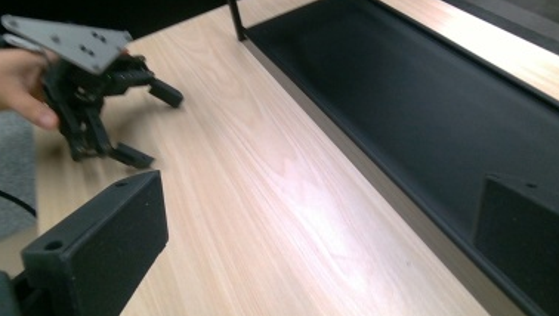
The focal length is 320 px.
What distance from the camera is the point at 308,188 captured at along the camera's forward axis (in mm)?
309

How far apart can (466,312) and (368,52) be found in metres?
0.311

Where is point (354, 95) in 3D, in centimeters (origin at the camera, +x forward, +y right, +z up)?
(36.4, 8.5, 7.2)

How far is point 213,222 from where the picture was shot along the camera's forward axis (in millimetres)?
300

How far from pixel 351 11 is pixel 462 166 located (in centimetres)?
30.8

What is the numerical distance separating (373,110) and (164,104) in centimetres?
26.0

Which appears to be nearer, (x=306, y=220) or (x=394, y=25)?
(x=306, y=220)

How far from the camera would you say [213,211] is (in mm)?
307

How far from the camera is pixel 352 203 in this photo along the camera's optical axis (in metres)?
0.293

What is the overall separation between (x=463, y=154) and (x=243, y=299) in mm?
236

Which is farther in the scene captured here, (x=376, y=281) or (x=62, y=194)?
(x=62, y=194)

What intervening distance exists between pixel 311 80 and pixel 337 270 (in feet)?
0.748

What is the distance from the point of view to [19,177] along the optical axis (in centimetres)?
136.5

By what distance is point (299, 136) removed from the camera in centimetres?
35.2

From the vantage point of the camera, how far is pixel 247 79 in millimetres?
429

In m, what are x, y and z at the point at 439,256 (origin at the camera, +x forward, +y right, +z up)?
(0.250, 0.127, -0.078)

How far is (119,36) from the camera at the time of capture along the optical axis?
32.6 cm

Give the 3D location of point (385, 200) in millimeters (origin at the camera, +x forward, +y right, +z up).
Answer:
(289, 96, -38)

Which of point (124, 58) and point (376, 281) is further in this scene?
point (124, 58)

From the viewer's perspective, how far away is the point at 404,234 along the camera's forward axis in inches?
10.55

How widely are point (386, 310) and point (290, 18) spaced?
41.7 cm
